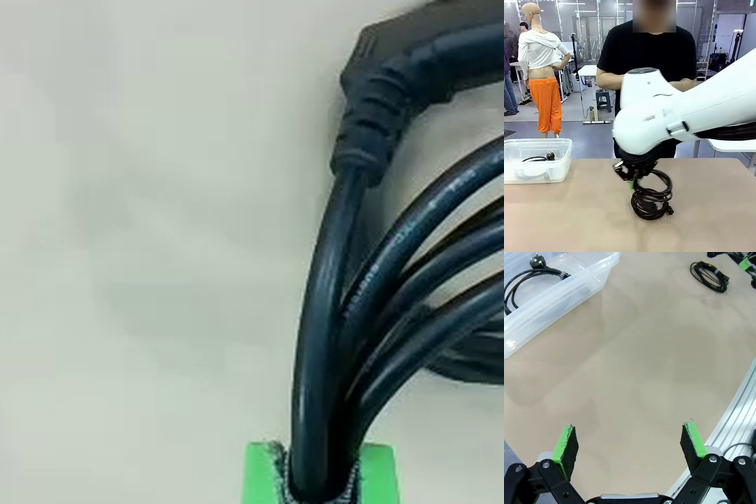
- Now find how far the spot at (x=270, y=435) is from the spot at (x=37, y=317). In m, please. Just the number.
= 0.104
- Now find how far the spot at (x=262, y=239) is from the spot at (x=421, y=330). In m, please. Just the number.
= 0.153
- Now find how far the spot at (x=107, y=105) is from the spot at (x=334, y=415). In m, please. Just the number.
= 0.174
- Does the spot at (x=317, y=437) fall at a range of less than 0.1 m from the camera?
= no
- Do you think the spot at (x=262, y=239) or the spot at (x=421, y=330) is closer to the camera?
= spot at (x=421, y=330)
- Depth check: which is nearer the camera, the spot at (x=334, y=415) or the spot at (x=107, y=105)?
= spot at (x=334, y=415)
- Find the depth of the spot at (x=270, y=435). In m, please. Just the number.
= 0.302
- In this picture, how far from the camera is the spot at (x=37, y=317) in m? Just the number.
= 0.295
